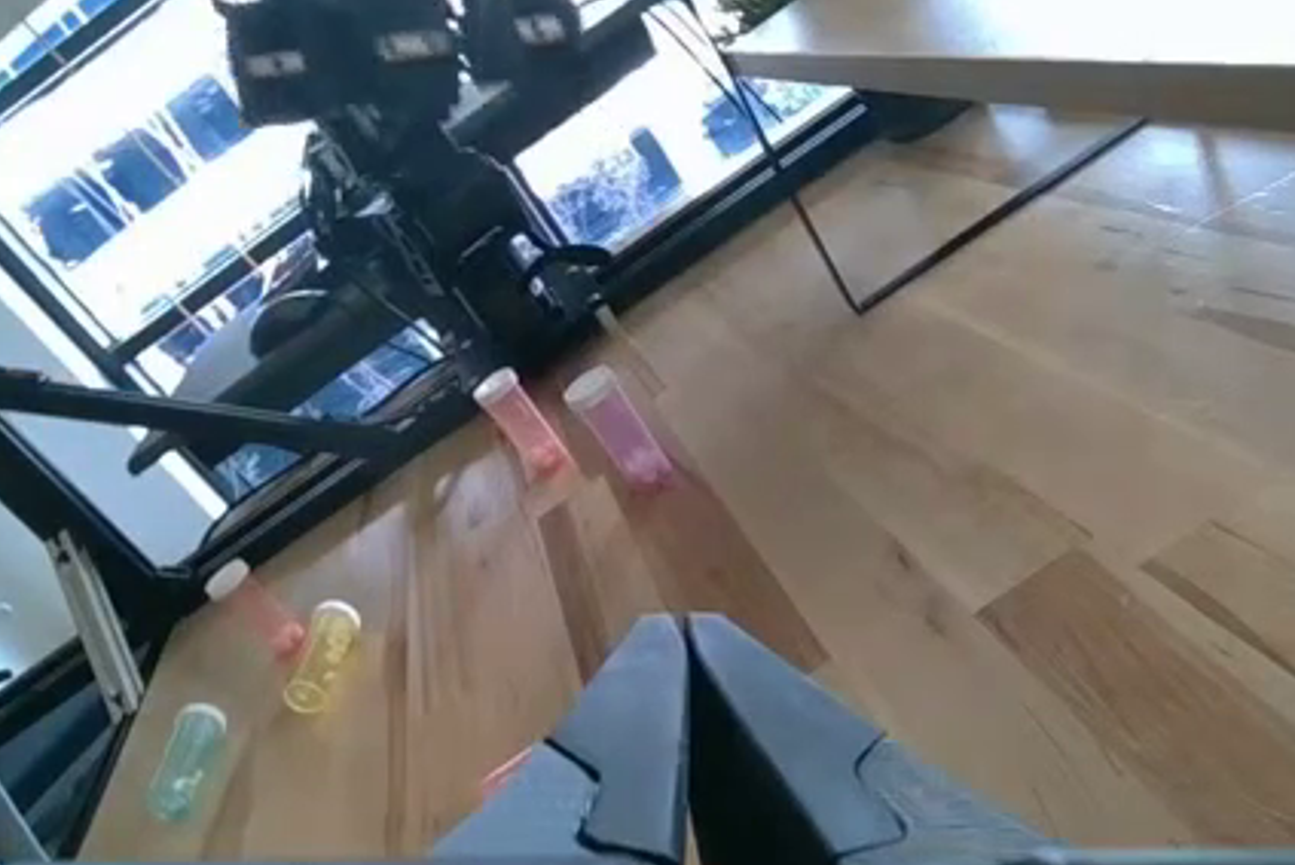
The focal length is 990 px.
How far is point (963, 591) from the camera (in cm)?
32.1
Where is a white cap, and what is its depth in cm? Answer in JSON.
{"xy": [597, 386], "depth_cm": 54.8}
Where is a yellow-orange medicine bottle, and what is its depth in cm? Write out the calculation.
Pixel: (331, 622)
Opposite edges: (306, 711), (345, 602)
Size in the image = √((345 - 306)² + (711 - 602)²) = 116 px
True size ≈ 6.3 cm
Depth = focal length × true size / size in the image = 990 × 6.3 / 116 = 53.8 cm
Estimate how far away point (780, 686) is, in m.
0.086
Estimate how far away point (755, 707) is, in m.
0.082
